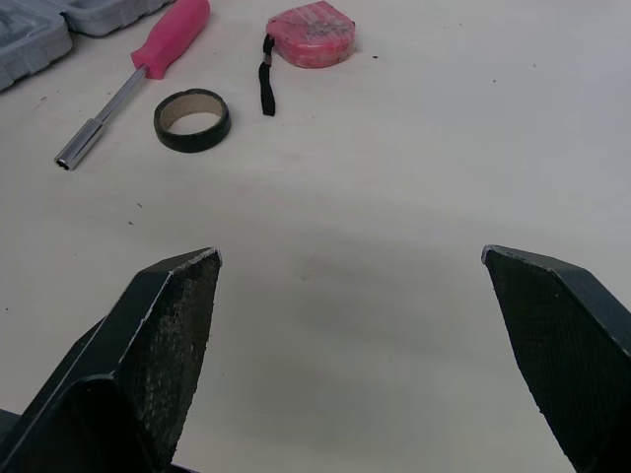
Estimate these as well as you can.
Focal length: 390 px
**Question:** i need the depth for point (175, 383)
I need it in inches. Roughly is fine. Say it as you would aloud.
**Answer:** Three inches.

**Question:** How much farther into the scene does point (104, 122) lie than point (148, 450)? I need it in inches. Roughly is fine. Say it as you would aloud.
**Answer:** Seven inches.

**Question:** Next, the distance between point (536, 392) and point (104, 122). I need it in inches. Roughly is fine. Say it as you would aloud.
**Answer:** Ten inches.

**Question:** For this image, determine the depth of point (191, 317). I need it in inches. Roughly is fine. Say it as you would aloud.
**Answer:** Three inches.

